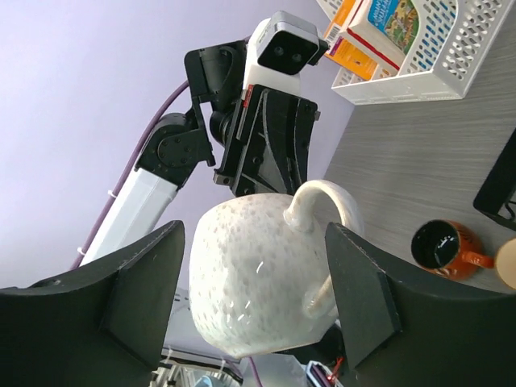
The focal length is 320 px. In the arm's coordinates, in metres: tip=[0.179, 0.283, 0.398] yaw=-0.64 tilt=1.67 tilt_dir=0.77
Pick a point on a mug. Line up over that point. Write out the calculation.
Mug: at (262, 298)
Where the gripper would land: (309, 254)
Gap right in the picture ≈ -0.024 m
Gap up in the picture ≈ -0.017 m
Picture right, in the arm's axes = (cos(yaw), sin(yaw)) = (cos(-0.64), sin(-0.64)) = (0.802, -0.597)
Picture up, in the arm's axes = (-sin(yaw), cos(yaw)) = (0.597, 0.802)
Move = gap right · picture right + gap up · picture up = -0.024 · (0.802, -0.597) + (-0.017) · (0.597, 0.802) = (-0.029, 0.001) m
Target = tip + move = (0.179, 0.283) + (-0.029, 0.001) = (0.150, 0.284) m
Length of the move = √((-0.029)² + 0.001²) = 0.029 m
Already lined up (within 0.02 m)? 0.029 ≥ 0.02, so no
